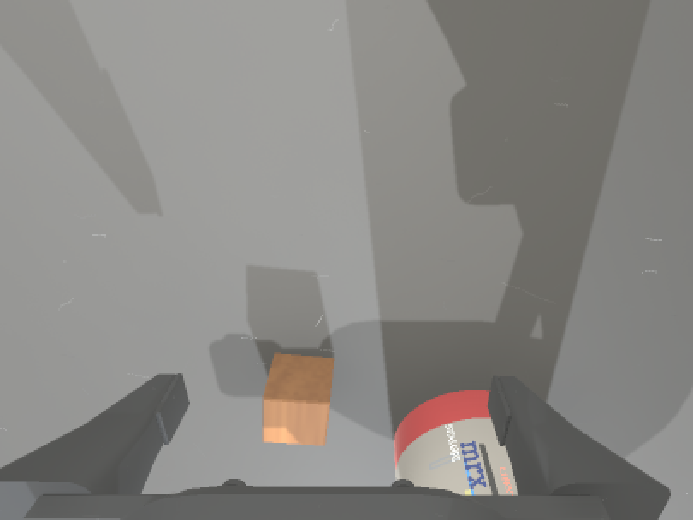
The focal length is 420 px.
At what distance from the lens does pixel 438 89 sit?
0.394ft

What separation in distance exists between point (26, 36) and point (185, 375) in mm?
126

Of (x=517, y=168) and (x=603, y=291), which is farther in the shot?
(x=603, y=291)

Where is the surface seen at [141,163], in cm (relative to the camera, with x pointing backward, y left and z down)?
(-13.6, 6.3, -3.0)

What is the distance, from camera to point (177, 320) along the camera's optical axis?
16.7cm

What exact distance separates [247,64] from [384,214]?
0.060m

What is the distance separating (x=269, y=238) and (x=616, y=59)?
0.120 meters

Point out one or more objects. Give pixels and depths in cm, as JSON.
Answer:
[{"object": "cube", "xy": [296, 399], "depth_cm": 15.3}]

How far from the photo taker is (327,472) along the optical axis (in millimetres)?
212

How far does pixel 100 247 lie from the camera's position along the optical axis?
152mm

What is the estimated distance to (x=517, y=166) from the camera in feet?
0.427

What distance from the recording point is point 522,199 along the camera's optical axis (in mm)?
135

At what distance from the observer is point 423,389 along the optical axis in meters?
0.181

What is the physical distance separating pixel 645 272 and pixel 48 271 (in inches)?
8.52

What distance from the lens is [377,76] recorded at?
11.9 cm

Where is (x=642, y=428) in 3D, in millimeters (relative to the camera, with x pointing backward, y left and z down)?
(-189, -141, 80)
